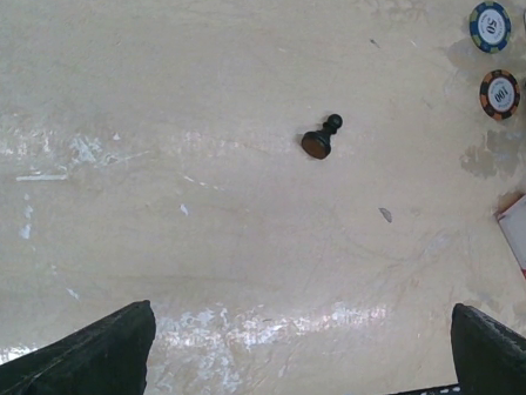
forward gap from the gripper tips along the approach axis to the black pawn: 18.6 centimetres
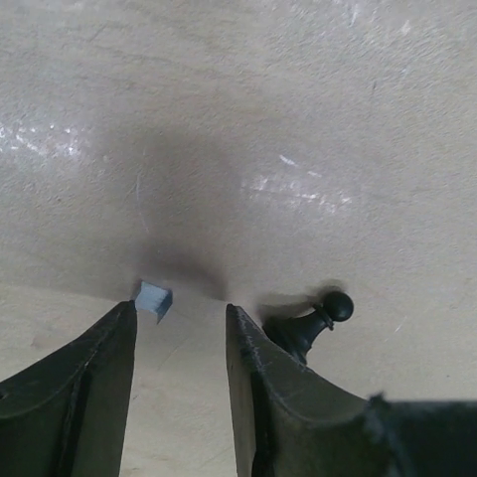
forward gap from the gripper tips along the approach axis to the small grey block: 0.7 centimetres
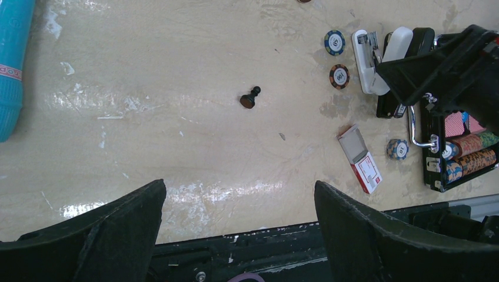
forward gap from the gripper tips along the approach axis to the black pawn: 18.6 centimetres
